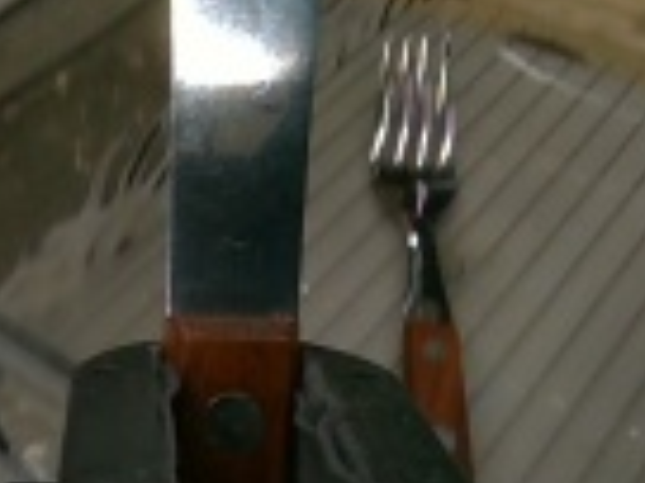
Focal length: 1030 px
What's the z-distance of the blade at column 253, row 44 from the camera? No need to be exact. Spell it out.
eight centimetres
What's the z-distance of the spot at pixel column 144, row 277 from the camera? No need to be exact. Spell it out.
twenty-eight centimetres
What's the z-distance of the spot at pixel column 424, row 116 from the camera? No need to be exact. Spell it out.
thirty-four centimetres
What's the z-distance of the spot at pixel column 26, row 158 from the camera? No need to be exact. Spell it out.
twenty-three centimetres
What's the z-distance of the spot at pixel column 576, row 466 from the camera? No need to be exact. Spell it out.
twenty-five centimetres
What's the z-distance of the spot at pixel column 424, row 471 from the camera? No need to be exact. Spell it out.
eight centimetres
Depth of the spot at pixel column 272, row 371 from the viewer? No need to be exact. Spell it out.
nine centimetres
